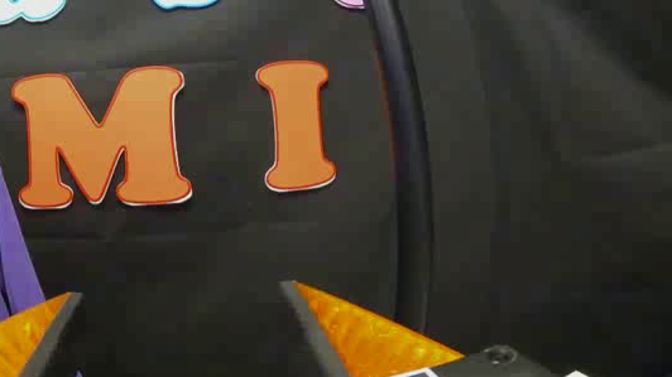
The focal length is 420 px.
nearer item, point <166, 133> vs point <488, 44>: Point <166, 133>
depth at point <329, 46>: 92 centimeters
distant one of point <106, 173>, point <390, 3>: Point <106, 173>
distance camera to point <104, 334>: 78 centimeters
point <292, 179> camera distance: 90 centimeters
